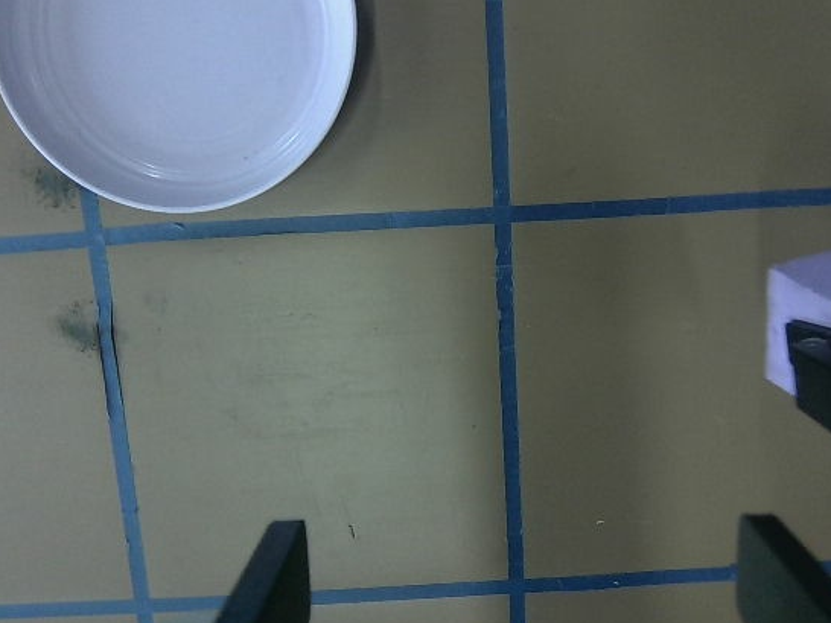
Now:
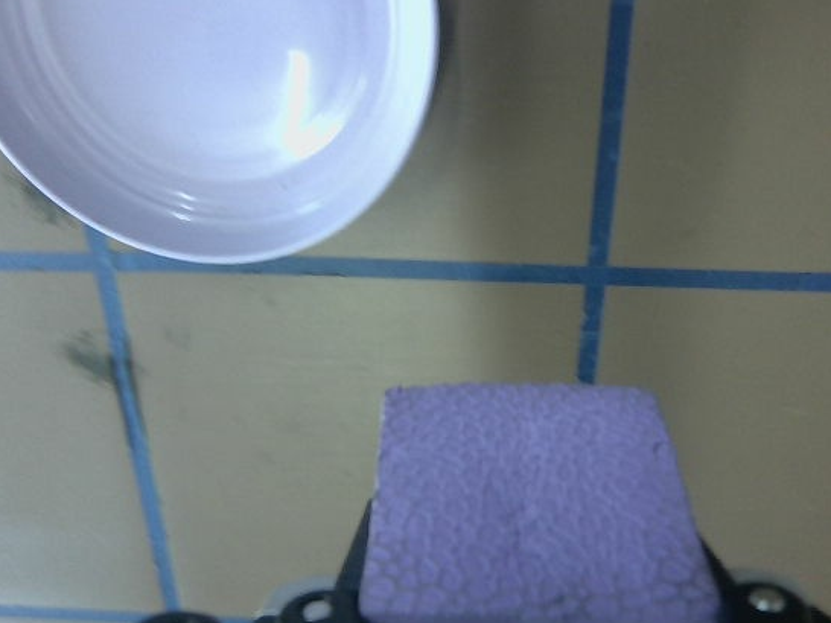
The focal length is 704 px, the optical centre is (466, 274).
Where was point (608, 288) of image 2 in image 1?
[512, 225]
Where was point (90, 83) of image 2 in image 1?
[95, 83]
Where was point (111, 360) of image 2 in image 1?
[98, 328]
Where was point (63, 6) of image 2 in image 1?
[78, 27]
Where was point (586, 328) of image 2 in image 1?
[500, 263]
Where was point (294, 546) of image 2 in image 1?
[260, 509]
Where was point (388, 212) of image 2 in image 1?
[331, 174]
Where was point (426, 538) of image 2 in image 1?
moved
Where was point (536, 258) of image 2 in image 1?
[452, 204]
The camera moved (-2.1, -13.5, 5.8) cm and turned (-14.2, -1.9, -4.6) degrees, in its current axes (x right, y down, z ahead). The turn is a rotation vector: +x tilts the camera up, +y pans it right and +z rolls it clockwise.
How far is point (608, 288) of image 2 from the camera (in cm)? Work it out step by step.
Match in image 1: (512, 225)
Lens distortion: small
Corrected for the turn = (512, 225) rotated by (14.2, 1.9, 4.6) degrees = (550, 48)
Disparity in y = 48 - 288 = -240 px
Pixels from centre = 48 - 274 = -226 px
Depth = (focal length · move down - pixels from centre · move ahead) / disparity = (704 · (-13.5) - (-226) · 5.8) / (-240) = (-9504 - (-1310.8)) / (-240) = -8193.2 / (-240) = 34.1 cm
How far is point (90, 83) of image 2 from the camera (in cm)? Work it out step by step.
Match in image 1: (95, 83)
Lens distortion: small
Corrected for the turn = (95, 83) rotated by (14.2, 1.9, 4.6) degrees = (110, -149)
Disparity in y = -149 - 83 = -232 px
Pixels from centre = -149 - 274 = -423 px
Depth = (focal length · move down - pixels from centre · move ahead) / disparity = (704 · (-13.5) - (-423) · 5.8) / (-232) = (-9504 - (-2453.4)) / (-232) = -7050.6 / (-232) = 30.4 cm
